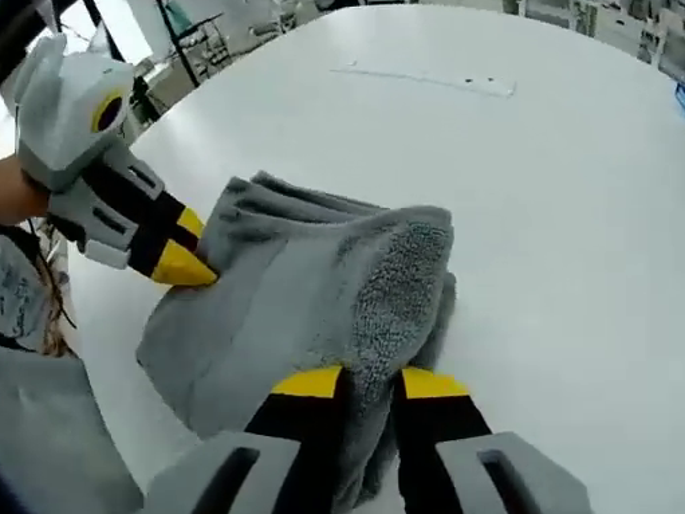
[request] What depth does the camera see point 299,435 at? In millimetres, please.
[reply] I'd say 67 mm.
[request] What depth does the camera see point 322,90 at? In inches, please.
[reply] Somewhere near 14.8 in.
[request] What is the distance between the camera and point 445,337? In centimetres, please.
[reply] It's about 16.6 cm away.
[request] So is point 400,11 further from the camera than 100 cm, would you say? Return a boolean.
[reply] false
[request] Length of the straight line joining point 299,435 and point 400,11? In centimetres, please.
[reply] ~99.7 cm
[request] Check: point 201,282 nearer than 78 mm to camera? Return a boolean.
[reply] false
